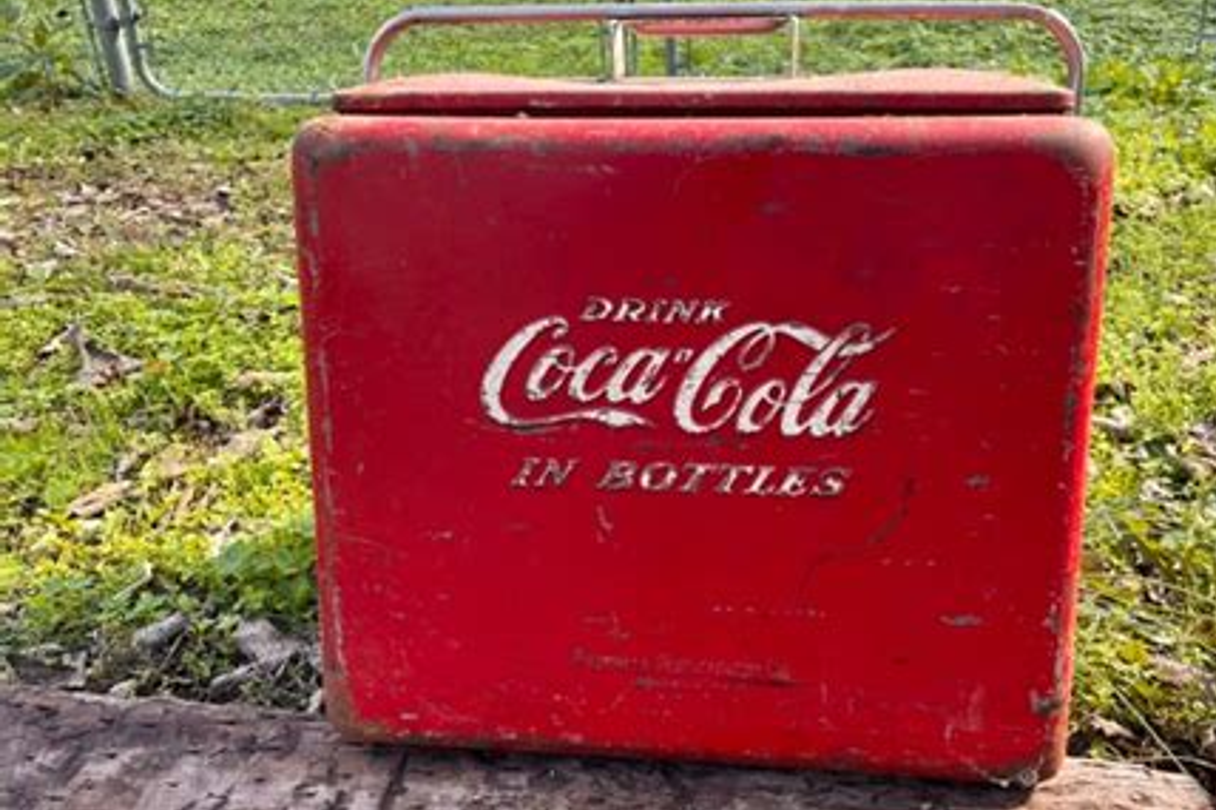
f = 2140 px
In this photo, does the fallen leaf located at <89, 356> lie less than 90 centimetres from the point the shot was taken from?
No
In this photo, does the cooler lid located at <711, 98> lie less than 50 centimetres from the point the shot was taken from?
No
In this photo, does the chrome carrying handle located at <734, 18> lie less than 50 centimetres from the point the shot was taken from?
No
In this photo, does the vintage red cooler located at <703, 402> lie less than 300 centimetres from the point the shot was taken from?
Yes
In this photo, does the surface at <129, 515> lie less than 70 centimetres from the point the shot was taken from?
No
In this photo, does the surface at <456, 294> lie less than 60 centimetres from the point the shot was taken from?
No
